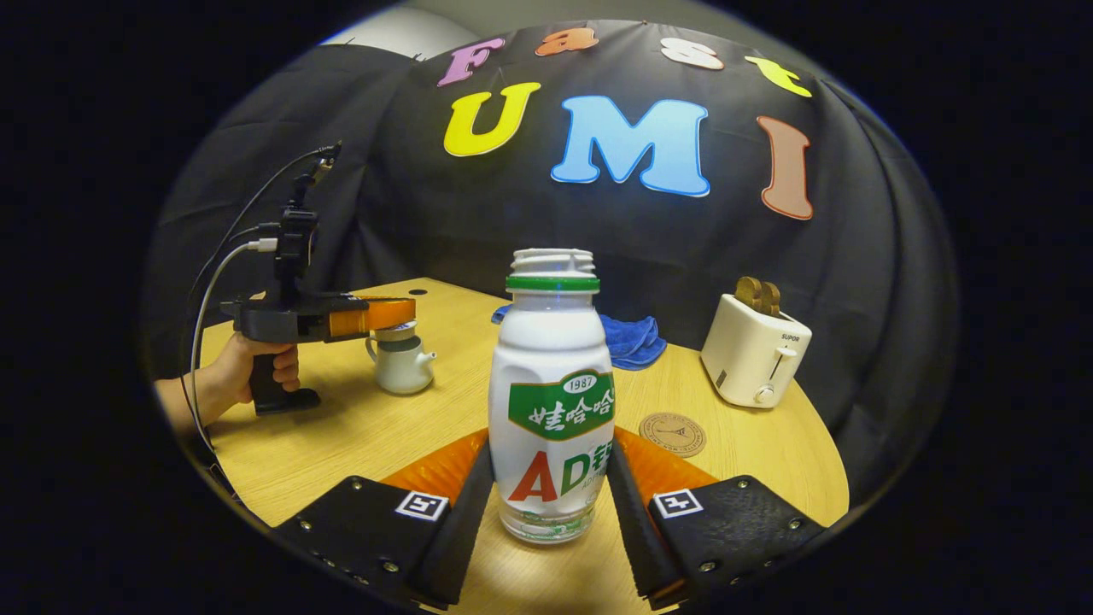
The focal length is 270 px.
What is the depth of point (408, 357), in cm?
28.6
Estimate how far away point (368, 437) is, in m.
0.215
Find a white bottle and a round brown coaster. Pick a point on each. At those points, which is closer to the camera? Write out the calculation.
White bottle: pixel (552, 383), depth ≈ 8.6 cm
Round brown coaster: pixel (669, 430), depth ≈ 29.8 cm
Depths: 8.6 < 29.8
Closer: white bottle
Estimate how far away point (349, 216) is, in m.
0.689
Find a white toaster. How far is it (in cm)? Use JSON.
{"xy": [756, 342], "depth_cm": 30.8}
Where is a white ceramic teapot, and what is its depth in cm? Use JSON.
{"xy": [404, 364], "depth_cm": 28.5}
